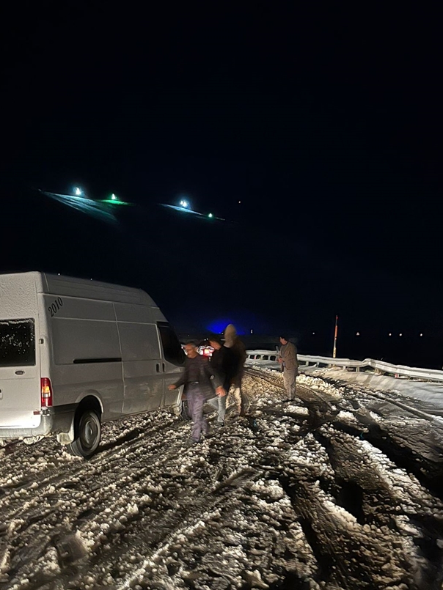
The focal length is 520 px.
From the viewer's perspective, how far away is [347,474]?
21.0 ft

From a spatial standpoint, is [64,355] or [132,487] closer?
[132,487]

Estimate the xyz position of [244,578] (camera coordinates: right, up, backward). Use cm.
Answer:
(17, -213, -382)

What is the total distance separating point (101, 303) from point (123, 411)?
6.19 ft

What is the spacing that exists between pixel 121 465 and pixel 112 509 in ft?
5.69

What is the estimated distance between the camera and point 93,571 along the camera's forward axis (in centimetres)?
403

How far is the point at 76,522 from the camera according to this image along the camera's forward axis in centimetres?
503

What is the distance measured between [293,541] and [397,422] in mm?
6060

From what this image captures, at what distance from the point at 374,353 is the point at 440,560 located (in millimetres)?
58016

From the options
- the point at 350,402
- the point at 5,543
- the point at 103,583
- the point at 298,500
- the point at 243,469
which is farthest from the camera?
the point at 350,402

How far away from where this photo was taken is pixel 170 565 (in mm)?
4063

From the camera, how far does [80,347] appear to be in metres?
7.79

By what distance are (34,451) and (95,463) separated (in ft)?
4.88

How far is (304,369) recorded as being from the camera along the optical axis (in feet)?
77.1

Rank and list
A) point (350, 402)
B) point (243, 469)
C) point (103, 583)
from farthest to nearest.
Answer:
point (350, 402), point (243, 469), point (103, 583)

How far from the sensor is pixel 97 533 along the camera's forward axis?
4732 millimetres

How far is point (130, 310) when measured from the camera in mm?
9585

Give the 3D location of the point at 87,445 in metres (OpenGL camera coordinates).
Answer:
(-2.01, -2.28, -7.70)

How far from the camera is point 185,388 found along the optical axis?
8.53 meters

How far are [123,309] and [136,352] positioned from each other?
82 cm

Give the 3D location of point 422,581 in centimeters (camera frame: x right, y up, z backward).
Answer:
(149, -213, -379)

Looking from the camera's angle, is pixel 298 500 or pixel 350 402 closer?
pixel 298 500

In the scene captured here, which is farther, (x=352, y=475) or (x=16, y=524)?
(x=352, y=475)
